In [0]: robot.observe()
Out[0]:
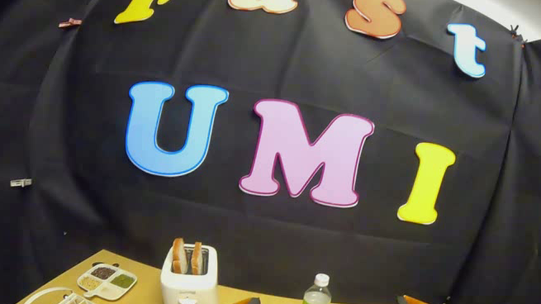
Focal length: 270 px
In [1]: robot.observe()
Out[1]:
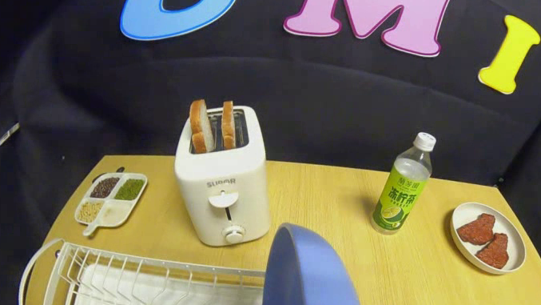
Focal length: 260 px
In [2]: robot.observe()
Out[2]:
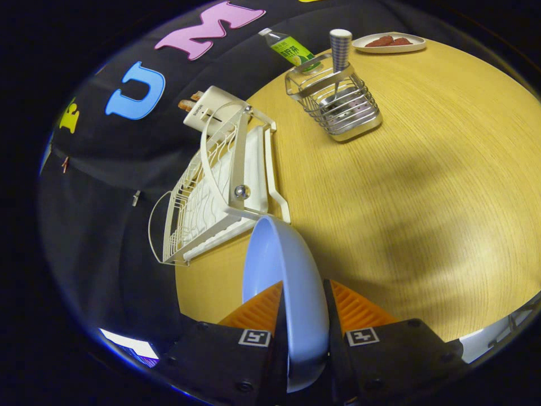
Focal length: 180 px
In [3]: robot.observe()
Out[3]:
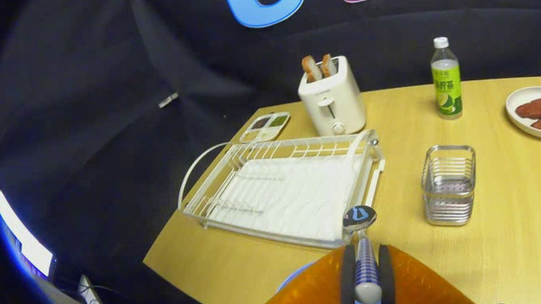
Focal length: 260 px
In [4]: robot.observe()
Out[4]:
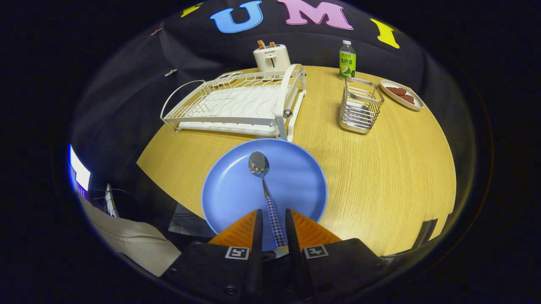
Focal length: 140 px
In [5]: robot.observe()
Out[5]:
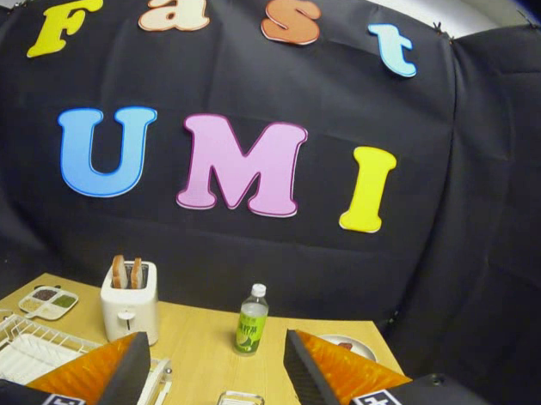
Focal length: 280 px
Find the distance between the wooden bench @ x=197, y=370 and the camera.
47.3 centimetres

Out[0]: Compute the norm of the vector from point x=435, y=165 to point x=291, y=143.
47.2 centimetres

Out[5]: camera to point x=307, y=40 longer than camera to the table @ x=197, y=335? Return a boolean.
True

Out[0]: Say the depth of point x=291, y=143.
76.8 centimetres

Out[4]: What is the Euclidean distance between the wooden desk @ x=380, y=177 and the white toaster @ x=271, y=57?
48.2 centimetres

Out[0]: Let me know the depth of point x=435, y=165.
75.8 centimetres

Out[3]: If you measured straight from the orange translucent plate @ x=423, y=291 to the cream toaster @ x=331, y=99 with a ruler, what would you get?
50.9 centimetres

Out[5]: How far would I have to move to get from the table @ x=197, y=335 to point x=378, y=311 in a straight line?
68.9 centimetres

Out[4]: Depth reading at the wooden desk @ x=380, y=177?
17.6 centimetres

